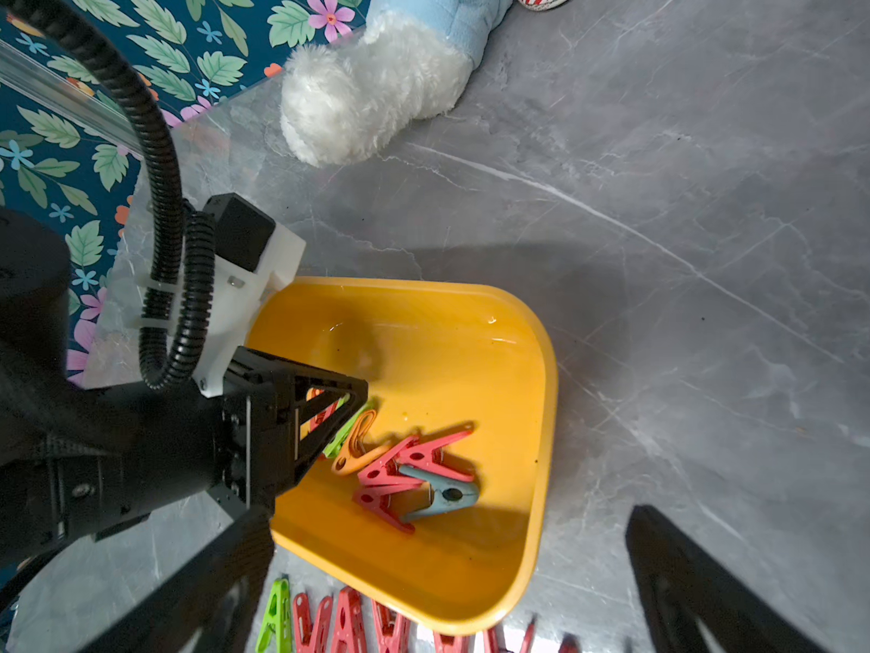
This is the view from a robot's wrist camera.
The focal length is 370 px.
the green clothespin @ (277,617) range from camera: 282 mm
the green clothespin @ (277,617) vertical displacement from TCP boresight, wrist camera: 230 mm down
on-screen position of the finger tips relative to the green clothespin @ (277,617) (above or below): above
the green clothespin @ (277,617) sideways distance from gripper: 125 mm left
